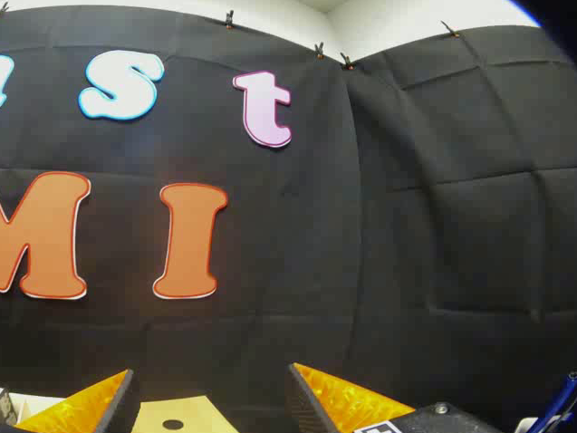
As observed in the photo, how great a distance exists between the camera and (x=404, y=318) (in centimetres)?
70.4

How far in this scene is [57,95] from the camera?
42.1cm

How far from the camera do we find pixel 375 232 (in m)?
0.812

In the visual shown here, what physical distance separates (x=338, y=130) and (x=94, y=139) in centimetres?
68.1

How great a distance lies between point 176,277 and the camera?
581 millimetres

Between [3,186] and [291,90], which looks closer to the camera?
[3,186]

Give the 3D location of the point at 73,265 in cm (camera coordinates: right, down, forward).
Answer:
(-41.7, 10.6, 44.8)

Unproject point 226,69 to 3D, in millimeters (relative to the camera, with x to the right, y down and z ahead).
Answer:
(-129, -446, 670)

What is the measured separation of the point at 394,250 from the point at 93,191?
75.0 centimetres

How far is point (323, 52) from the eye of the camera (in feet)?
2.958

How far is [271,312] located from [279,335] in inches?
3.43

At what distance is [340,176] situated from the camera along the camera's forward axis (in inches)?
33.77

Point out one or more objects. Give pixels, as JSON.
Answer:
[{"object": "cable", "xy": [558, 406]}]

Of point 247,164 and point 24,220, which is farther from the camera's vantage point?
point 247,164

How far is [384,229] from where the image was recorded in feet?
2.602

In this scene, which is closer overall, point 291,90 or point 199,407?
point 199,407

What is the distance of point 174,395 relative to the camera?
0.589 metres

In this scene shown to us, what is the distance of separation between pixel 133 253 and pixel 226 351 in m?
0.382
